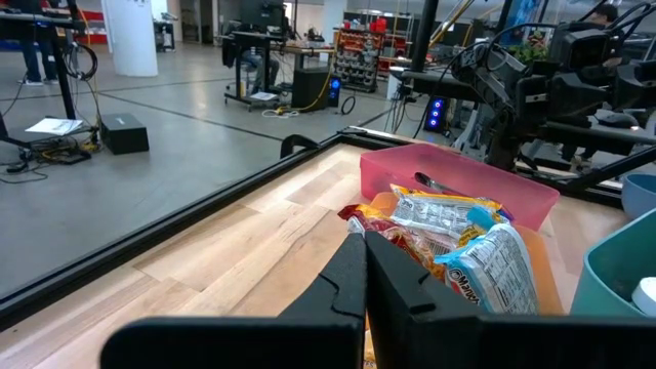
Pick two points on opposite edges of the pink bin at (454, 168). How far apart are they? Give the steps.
Physical size ≈ 29.5 cm
Opposite edges: (359, 164), (556, 201)
Size in the image = √((556 − 359)² + (201 − 164)²) = 200 px
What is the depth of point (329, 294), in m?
0.066
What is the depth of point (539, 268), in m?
0.281
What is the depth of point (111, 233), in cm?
170.3
